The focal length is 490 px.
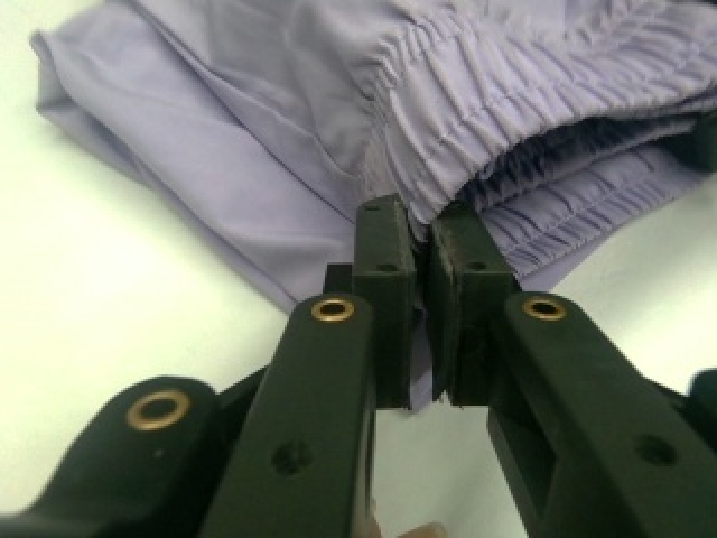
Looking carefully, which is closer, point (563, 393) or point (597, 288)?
point (563, 393)

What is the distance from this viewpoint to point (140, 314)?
0.13 metres

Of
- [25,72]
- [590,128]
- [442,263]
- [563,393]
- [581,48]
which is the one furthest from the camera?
[25,72]

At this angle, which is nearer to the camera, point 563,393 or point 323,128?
point 563,393

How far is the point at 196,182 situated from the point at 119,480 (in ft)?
0.31

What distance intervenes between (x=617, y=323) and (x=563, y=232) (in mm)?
28

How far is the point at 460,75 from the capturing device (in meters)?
0.10

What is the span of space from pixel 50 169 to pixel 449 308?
137 millimetres

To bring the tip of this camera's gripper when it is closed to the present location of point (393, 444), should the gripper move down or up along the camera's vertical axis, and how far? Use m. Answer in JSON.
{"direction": "down", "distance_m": 0.044}

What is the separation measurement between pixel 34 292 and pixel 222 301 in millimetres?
49

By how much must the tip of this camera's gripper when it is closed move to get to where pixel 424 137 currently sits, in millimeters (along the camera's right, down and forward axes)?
(2, -21, -11)

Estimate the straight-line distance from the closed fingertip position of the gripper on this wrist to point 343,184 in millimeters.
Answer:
30

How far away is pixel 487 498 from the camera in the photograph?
0.10 meters

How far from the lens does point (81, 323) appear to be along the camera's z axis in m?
0.12

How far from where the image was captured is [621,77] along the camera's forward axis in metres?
0.10

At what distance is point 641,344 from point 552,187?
48 millimetres

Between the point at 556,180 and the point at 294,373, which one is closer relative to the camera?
the point at 294,373

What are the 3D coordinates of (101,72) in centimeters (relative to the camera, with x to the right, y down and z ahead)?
(-7.5, -5.7, 14.6)

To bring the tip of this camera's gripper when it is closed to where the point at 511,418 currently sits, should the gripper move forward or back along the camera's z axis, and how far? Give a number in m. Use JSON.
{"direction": "back", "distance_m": 0.032}

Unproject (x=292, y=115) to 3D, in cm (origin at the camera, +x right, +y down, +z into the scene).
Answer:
(-1.8, -4.3, 13.6)

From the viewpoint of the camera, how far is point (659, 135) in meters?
0.13

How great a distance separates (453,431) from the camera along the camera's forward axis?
110 millimetres

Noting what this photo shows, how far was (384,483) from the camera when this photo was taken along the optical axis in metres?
0.10

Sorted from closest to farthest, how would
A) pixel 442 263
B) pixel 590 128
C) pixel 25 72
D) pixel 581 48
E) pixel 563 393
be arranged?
pixel 563 393
pixel 442 263
pixel 581 48
pixel 590 128
pixel 25 72

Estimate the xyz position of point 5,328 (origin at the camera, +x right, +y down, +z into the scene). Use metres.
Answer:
(-0.087, 0.015, 0.125)

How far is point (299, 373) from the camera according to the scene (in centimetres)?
6.1

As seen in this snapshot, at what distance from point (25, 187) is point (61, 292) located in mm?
42
